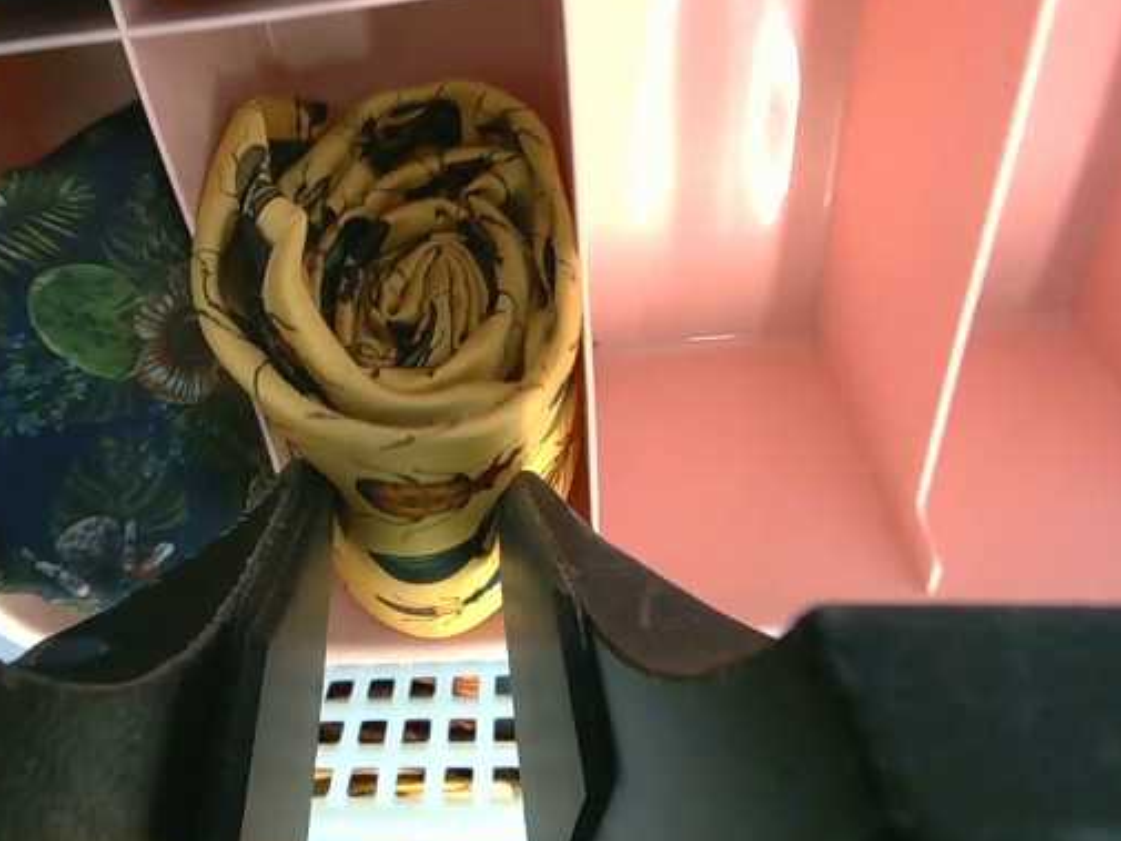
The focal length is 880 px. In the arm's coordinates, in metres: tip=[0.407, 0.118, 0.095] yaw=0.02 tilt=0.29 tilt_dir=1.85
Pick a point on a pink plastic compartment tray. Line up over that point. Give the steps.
Pink plastic compartment tray: at (722, 433)
Going straight down, the gripper lands at: (415, 477)
Gap right in the image ~ 0.064 m
Gap up in the image ~ -0.017 m (measured in the arm's xy plane; from this camera angle, the point appears above the landing spot)
Image right, in the arm's axes = (cos(yaw), sin(yaw)) = (cos(0.02), sin(0.02)) = (1.000, 0.020)
Image up, in the arm's axes = (-sin(yaw), cos(yaw)) = (-0.020, 1.000)
Move = gap right * image right + gap up * image up = 0.064 * (1.000, 0.020) + (-0.017) * (-0.020, 1.000) = (0.064, -0.016) m
Goal = tip + move = (0.407, 0.118) + (0.064, -0.016) = (0.471, 0.102) m
Distance to move = sqrt(0.064**2 + (-0.016)**2) = 0.066 m
Already lined up (within 0.02 m)? 0.066 >= 0.02, so no
